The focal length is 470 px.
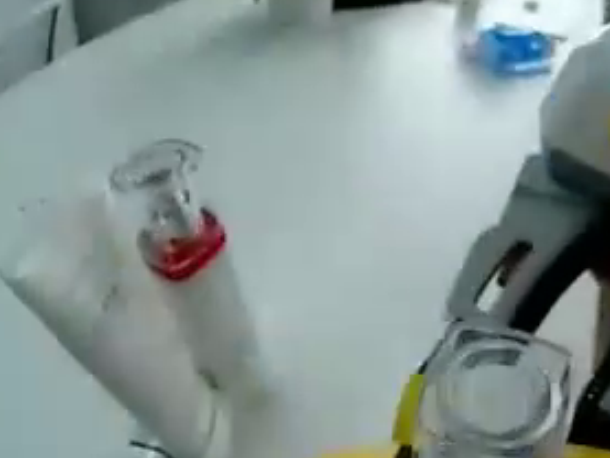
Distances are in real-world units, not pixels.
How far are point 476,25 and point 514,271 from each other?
2.871ft

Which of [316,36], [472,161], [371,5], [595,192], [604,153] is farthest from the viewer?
[371,5]

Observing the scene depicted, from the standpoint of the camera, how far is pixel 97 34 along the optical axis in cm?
303.9

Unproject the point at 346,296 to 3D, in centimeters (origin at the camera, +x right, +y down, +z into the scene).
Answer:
(3.0, 4.9, 34.2)

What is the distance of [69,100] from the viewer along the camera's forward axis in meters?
0.745

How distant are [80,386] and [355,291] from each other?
225 mm

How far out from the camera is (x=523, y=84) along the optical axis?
60.5cm

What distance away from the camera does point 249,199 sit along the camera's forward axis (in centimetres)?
44.8

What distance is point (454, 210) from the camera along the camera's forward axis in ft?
1.314

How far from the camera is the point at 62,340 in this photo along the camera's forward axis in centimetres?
14.7

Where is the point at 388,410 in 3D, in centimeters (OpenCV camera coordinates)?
(4.6, 11.0, 26.6)

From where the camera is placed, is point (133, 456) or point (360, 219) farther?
point (360, 219)

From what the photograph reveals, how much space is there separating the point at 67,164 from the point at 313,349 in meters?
0.444

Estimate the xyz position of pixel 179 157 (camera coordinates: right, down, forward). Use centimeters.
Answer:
(-5.6, -3.0, 19.8)

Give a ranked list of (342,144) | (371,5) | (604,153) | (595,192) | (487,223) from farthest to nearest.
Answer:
(371,5), (342,144), (487,223), (595,192), (604,153)

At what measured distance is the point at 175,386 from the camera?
20.2 centimetres

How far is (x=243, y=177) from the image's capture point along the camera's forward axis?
0.478 m

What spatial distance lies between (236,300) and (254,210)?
0.673 ft

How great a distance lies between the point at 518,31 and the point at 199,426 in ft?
2.246

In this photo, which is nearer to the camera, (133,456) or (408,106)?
(133,456)

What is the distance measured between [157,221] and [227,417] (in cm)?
13.6

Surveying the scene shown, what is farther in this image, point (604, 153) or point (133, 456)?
point (133, 456)

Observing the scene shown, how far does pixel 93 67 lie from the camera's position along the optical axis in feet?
2.856
